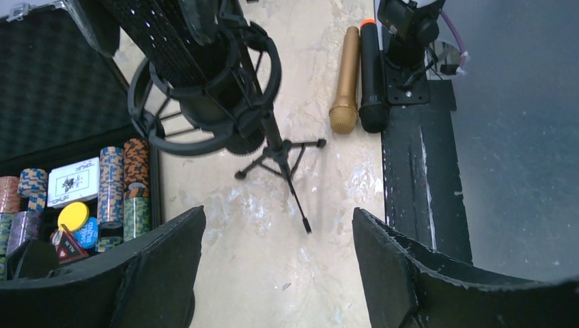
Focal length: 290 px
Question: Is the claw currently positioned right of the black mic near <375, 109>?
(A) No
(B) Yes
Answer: A

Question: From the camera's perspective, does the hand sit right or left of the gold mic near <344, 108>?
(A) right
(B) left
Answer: B

